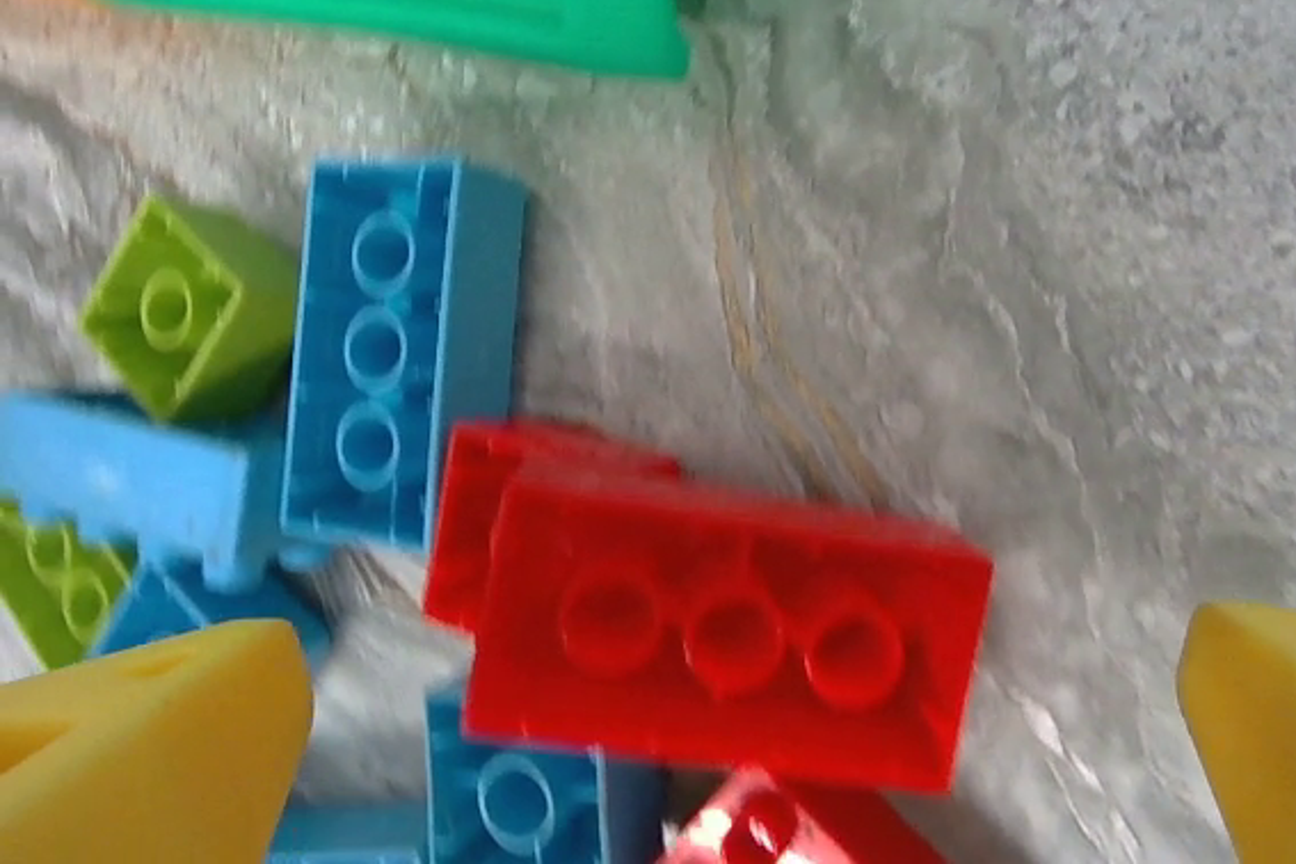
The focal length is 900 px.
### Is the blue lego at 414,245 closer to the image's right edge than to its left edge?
no

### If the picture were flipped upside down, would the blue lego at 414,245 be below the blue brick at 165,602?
yes

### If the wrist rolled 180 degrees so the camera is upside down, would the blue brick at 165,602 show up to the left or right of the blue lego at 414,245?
right

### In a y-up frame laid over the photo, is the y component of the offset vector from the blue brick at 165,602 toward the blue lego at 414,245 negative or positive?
positive

